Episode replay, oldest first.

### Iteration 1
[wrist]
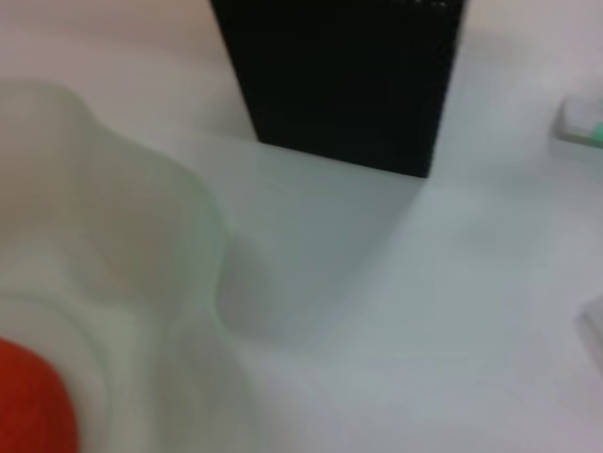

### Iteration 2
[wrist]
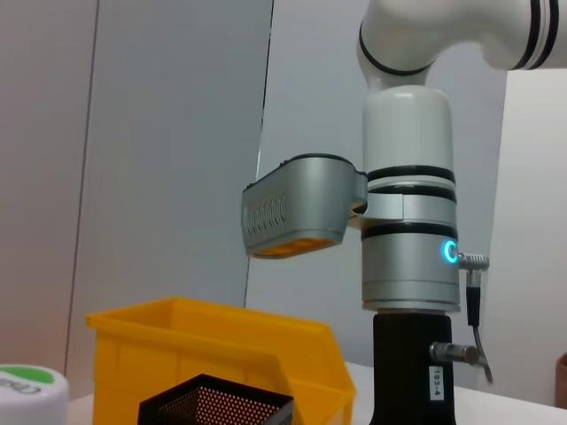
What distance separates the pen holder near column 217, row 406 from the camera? 14.7 in
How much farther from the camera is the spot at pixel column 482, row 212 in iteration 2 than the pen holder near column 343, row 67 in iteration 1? 27.6 in
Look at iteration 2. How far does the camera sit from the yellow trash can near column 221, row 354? 16.9 in
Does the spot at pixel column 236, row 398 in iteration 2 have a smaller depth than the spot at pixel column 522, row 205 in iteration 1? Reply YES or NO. NO
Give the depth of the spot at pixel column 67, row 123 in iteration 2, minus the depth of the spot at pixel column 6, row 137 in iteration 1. 12.6 in
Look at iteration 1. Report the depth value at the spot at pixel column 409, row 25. 6.7 in
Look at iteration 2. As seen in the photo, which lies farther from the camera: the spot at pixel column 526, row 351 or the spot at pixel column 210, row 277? the spot at pixel column 526, row 351
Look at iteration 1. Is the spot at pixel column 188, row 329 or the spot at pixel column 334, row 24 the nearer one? the spot at pixel column 334, row 24
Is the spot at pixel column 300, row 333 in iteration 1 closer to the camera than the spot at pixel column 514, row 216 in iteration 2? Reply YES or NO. YES
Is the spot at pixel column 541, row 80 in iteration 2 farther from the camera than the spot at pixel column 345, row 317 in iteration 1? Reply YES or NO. YES
